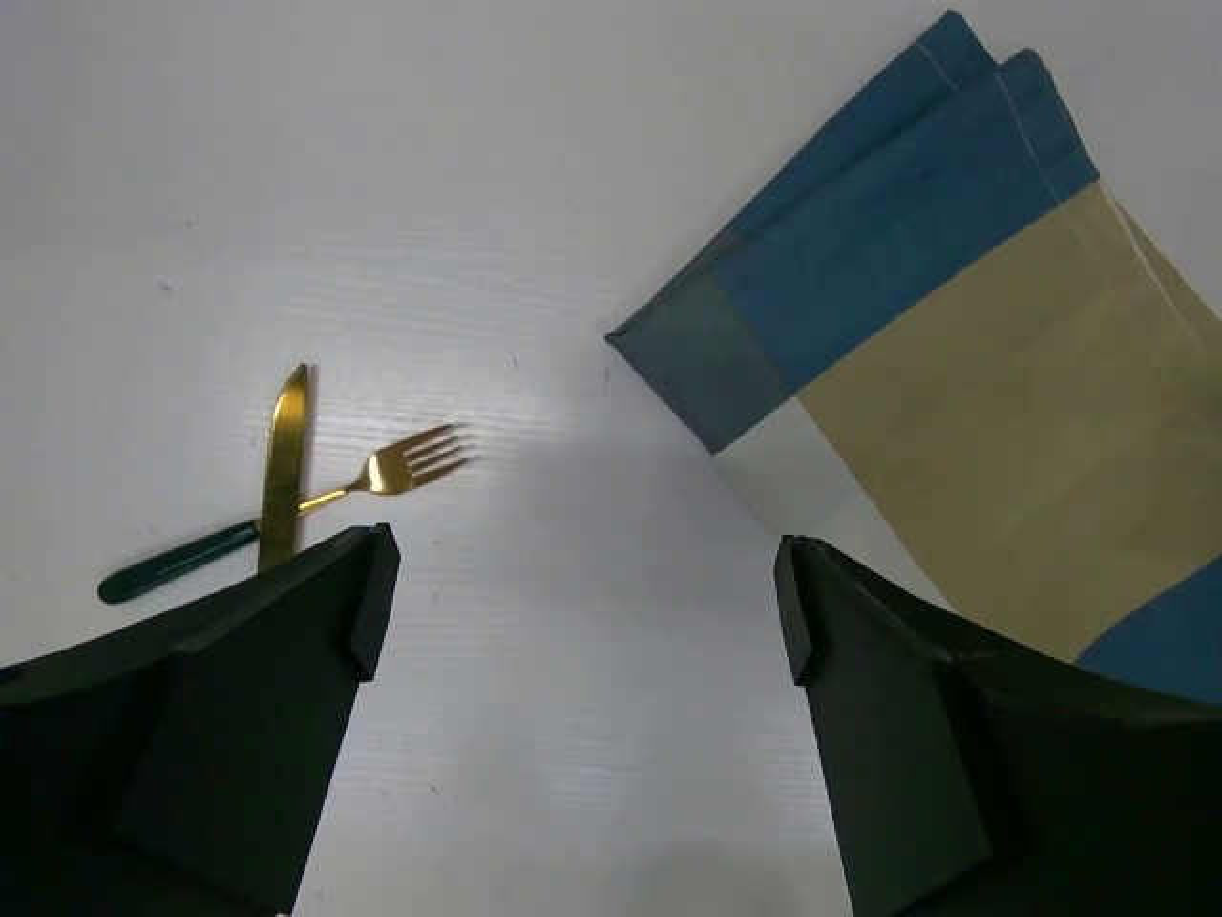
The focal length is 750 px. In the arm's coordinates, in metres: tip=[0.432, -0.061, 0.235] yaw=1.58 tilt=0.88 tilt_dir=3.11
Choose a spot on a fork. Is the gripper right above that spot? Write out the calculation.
Fork: at (426, 457)
Where the gripper would land: (574, 497)
Error right in the picture: about -0.071 m
Error up in the picture: about 0.018 m
Picture right, in the arm's axes = (cos(yaw), sin(yaw)) = (cos(1.58), sin(1.58)) = (-0.009, 1.000)
Picture up, in the arm's axes = (-sin(yaw), cos(yaw)) = (-1.000, -0.009)
Move = error right * picture right + error up * picture up = -0.071 * (-0.009, 1.000) + 0.018 * (-1.000, -0.009) = (-0.017, -0.071) m
New position = tip + move = (0.432, -0.061) + (-0.017, -0.071) = (0.415, -0.132) m
Distance to move = sqrt((-0.017)^2 + (-0.071)^2) = 0.073 m
Lined up (within 0.02 m)? 0.073 >= 0.02, so no
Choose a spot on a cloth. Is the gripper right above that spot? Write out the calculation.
Cloth: at (936, 354)
Where the gripper would land: (574, 497)
Error right in the picture: about 0.176 m
Error up in the picture: about 0.071 m
Picture right, in the arm's axes = (cos(yaw), sin(yaw)) = (cos(1.58), sin(1.58)) = (-0.009, 1.000)
Picture up, in the arm's axes = (-sin(yaw), cos(yaw)) = (-1.000, -0.009)
Move = error right * picture right + error up * picture up = 0.176 * (-0.009, 1.000) + 0.071 * (-1.000, -0.009) = (-0.073, 0.175) m
New position = tip + move = (0.432, -0.061) + (-0.073, 0.175) = (0.359, 0.114) m
Distance to move = sqrt((-0.073)^2 + 0.175^2) = 0.190 m
Lined up (within 0.02 m)? 0.190 >= 0.02, so no
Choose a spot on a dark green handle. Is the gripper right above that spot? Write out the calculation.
Dark green handle: at (134, 581)
Where the gripper would land: (574, 497)
Error right in the picture: about -0.211 m
Error up in the picture: about -0.044 m
Picture right, in the arm's axes = (cos(yaw), sin(yaw)) = (cos(1.58), sin(1.58)) = (-0.009, 1.000)
Picture up, in the arm's axes = (-sin(yaw), cos(yaw)) = (-1.000, -0.009)
Move = error right * picture right + error up * picture up = -0.211 * (-0.009, 1.000) + (-0.044) * (-1.000, -0.009) = (0.046, -0.211) m
New position = tip + move = (0.432, -0.061) + (0.046, -0.211) = (0.478, -0.272) m
Distance to move = sqrt(0.046^2 + (-0.211)^2) = 0.216 m
Lined up (within 0.02 m)? 0.216 >= 0.02, so no
